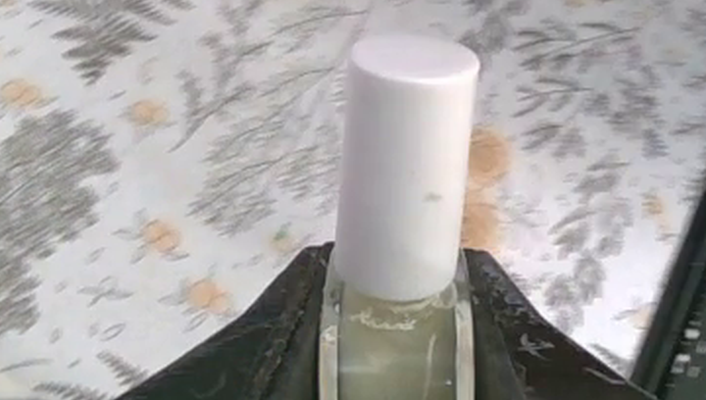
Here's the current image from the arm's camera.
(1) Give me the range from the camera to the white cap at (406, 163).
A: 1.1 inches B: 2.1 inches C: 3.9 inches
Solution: C
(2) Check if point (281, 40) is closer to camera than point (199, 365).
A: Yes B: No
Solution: B
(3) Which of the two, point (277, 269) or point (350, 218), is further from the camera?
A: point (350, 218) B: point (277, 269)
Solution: B
